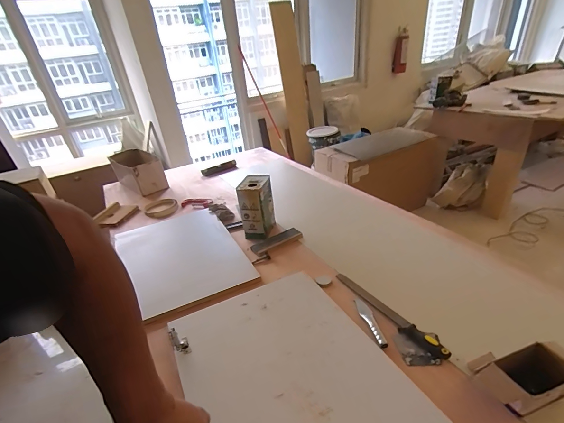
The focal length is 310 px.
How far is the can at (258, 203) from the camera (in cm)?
133.0
